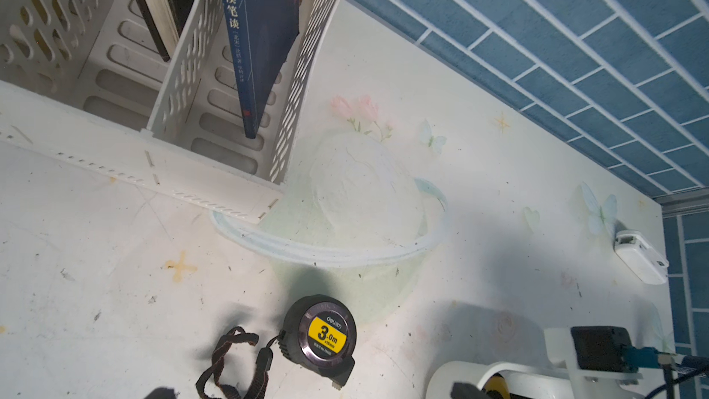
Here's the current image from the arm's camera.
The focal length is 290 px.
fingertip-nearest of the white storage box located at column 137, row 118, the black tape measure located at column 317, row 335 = black tape measure
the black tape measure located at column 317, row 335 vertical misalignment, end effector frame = 88 mm down
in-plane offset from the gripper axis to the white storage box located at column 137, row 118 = 143 mm left, then 56 mm up
